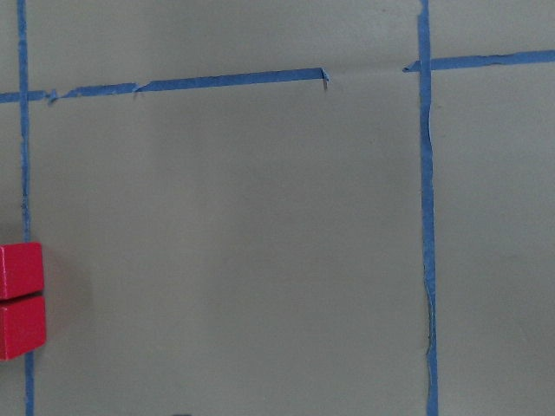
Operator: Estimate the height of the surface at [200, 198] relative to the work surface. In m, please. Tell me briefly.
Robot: Its height is 0.00 metres.
